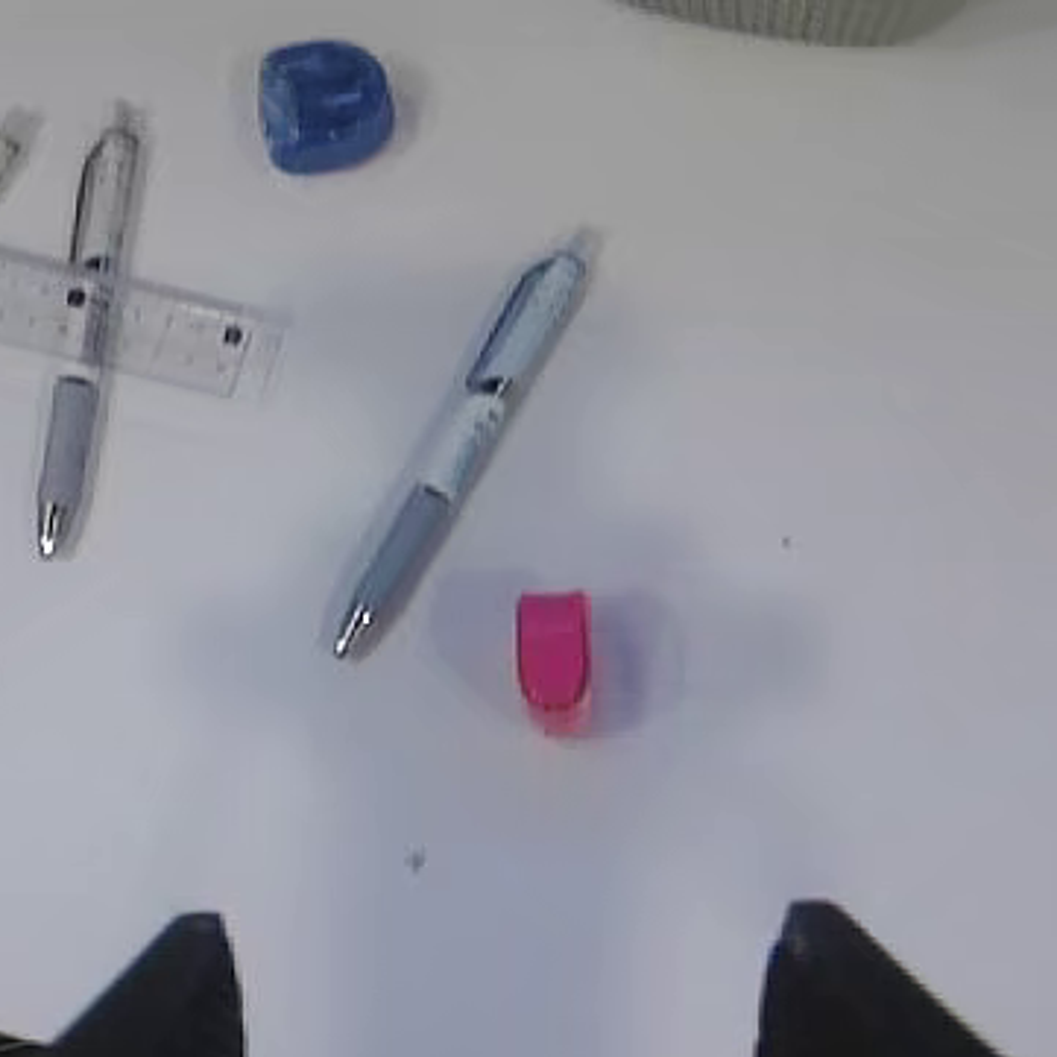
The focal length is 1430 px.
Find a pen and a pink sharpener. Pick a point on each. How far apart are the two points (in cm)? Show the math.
Pen: at (540, 305), depth ≈ 42.1 cm
Pink sharpener: at (551, 622), depth ≈ 37.3 cm
Gap across the image ≈ 9.3 cm
Depth gap = 42.1 - 37.3 = 4.8 cm
Distance = √(gap across the image² + depth gap²) = √(9.3² + 4.8²) = 10.5 cm
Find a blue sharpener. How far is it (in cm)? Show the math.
Position in the image: (326, 101)
Edges: (260, 115), (391, 96)
Span in the image = √((391 - 260)² + (115 - 96)²) = 132 px
Real span ≈ 4.0 cm
Depth = focal length × real span / span in the image = 1430 × 4.0 / 132 = 43.3 cm
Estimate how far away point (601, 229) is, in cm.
43.5
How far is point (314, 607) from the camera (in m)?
0.416
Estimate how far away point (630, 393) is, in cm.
42.2
